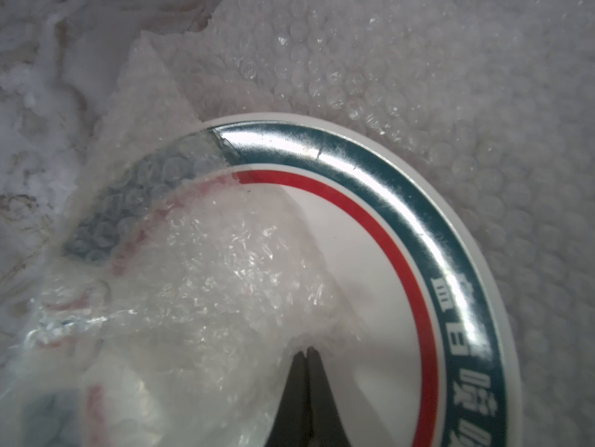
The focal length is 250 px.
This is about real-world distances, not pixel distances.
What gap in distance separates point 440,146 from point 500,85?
4.1 cm

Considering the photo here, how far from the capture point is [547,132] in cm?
10.8

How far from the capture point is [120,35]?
157 millimetres

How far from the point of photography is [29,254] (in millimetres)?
137

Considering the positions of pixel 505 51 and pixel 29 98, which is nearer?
pixel 505 51

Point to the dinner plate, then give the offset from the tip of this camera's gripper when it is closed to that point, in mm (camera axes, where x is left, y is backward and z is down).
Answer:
[380,309], offset (-29, -6, -17)

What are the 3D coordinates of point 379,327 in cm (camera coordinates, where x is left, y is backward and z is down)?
(-3.3, -10.0, 3.9)

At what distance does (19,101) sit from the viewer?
0.16 m

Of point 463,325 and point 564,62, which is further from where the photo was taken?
point 564,62

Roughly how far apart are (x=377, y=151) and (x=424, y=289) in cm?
5.5

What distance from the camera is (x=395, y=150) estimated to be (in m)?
0.12

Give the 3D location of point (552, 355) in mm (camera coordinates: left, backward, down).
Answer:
(-98, -92, 47)

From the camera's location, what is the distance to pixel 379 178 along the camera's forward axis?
0.337 feet

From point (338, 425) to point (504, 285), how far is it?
8.7 centimetres

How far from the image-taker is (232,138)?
0.12 m

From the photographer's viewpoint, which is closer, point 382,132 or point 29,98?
point 382,132

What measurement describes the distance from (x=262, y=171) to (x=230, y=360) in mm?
79

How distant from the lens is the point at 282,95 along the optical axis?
132mm
